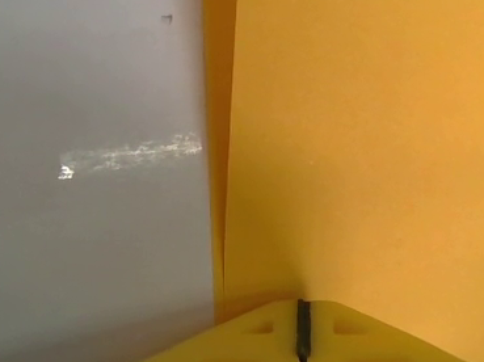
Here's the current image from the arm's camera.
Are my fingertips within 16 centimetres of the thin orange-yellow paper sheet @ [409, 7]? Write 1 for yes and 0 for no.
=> 1
